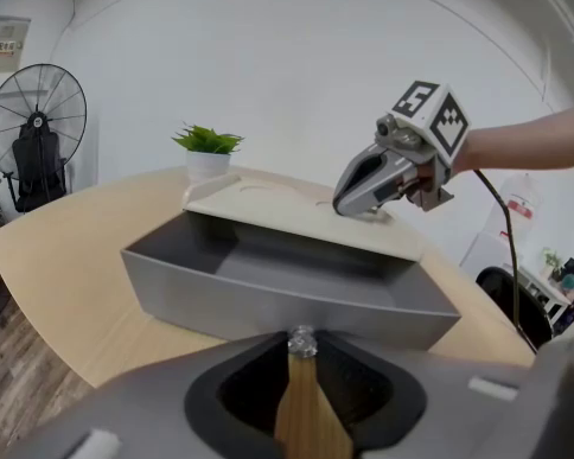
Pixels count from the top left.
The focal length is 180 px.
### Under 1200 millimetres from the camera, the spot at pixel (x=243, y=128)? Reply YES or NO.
YES

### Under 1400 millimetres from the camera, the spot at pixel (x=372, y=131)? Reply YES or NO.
YES

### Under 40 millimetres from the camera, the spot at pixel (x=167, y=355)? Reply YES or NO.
NO

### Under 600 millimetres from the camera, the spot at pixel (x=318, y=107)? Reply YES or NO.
NO

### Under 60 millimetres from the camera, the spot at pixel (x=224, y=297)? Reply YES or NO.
NO

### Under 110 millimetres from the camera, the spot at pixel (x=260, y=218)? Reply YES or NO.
NO

